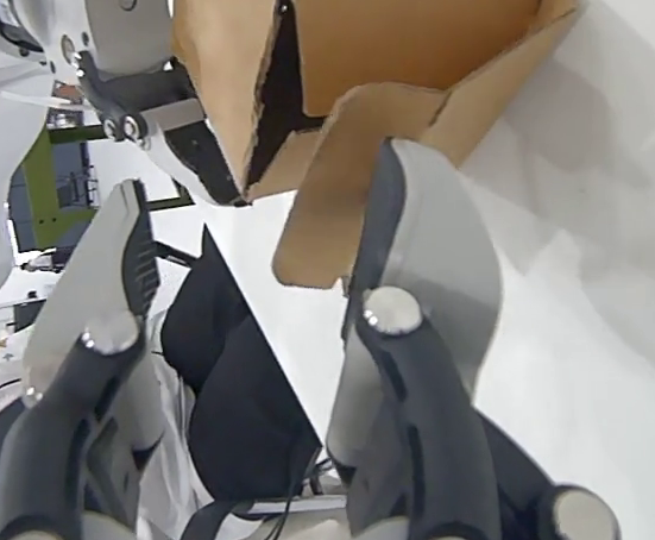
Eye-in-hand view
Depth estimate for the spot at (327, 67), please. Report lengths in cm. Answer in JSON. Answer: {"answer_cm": 13.9}
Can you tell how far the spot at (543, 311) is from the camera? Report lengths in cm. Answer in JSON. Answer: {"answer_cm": 18.9}
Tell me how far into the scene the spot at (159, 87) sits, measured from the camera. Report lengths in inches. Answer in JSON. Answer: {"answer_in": 8.4}
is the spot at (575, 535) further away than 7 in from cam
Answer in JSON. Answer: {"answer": false}
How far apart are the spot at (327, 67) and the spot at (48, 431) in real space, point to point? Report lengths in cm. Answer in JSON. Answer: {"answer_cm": 10.4}
